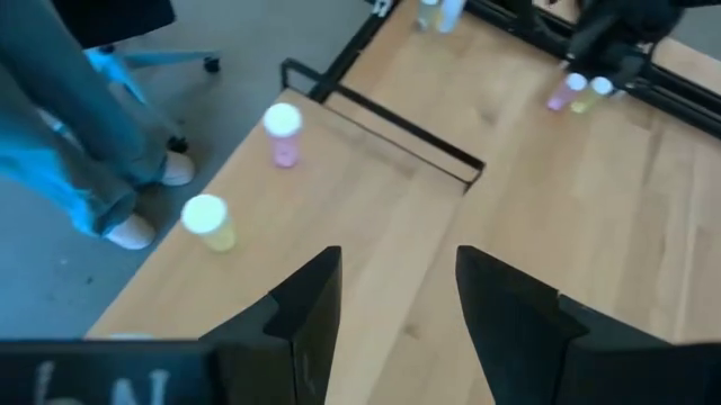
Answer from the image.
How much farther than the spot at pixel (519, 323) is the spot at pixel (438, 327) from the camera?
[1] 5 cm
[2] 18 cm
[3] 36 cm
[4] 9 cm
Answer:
3
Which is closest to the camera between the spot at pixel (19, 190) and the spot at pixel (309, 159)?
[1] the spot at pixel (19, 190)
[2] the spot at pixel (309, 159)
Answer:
2
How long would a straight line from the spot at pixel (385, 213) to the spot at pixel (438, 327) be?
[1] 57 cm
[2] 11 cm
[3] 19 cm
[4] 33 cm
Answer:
3
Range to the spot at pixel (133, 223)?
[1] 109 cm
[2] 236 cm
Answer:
1
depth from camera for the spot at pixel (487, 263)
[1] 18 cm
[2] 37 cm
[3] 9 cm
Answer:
3
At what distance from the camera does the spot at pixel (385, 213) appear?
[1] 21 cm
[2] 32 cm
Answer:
2
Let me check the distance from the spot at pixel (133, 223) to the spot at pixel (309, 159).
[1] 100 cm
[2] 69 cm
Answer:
1
